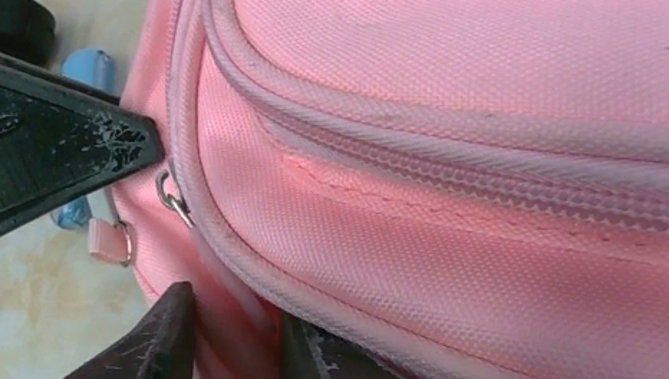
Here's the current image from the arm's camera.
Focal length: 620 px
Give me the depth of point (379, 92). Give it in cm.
11.7
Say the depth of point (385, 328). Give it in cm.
11.2
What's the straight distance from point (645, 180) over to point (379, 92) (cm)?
4.5
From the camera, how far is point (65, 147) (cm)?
14.9
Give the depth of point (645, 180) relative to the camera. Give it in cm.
9.8
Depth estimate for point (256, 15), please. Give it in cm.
13.7
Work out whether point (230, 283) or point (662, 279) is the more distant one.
point (230, 283)
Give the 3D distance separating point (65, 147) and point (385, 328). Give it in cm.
9.2
